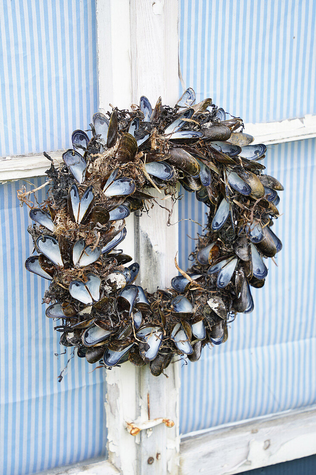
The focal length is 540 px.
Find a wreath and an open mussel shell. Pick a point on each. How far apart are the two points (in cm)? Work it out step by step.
Wreath: pixel (122, 192), depth ≈ 78.8 cm
Open mussel shell: pixel (81, 203), depth ≈ 76.7 cm
Offset in the image plane ≈ 6.0 cm
Depth offset = 78.8 − 76.7 = 2.1 cm
Straight-line distance = √(offset in the image plane² + depth offset²) = √(6.0² + 2.1²) = 6.4 cm
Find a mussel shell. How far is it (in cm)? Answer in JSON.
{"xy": [112, 130], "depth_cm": 78.4}
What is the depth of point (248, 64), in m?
0.984
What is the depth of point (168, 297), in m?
0.905
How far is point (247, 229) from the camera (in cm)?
89.1
